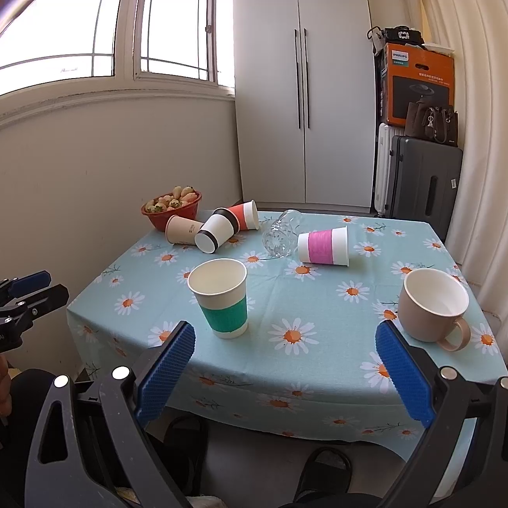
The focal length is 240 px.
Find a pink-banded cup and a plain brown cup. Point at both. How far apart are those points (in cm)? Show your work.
Pink-banded cup: pixel (324, 246), depth ≈ 41.9 cm
Plain brown cup: pixel (181, 231), depth ≈ 51.5 cm
Difference across the image ≈ 30.9 cm
Depth difference = 51.5 - 41.9 = 9.6 cm
Straight-line distance = √(difference across the image² + depth difference²) = √(30.9² + 9.6²) = 32.4 cm
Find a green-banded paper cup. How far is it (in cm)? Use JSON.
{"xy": [223, 298], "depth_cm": 26.6}
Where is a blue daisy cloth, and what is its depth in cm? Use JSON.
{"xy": [326, 352], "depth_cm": 29.0}
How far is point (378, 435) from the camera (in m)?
0.307
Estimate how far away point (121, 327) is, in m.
0.323
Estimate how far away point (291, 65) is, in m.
1.260
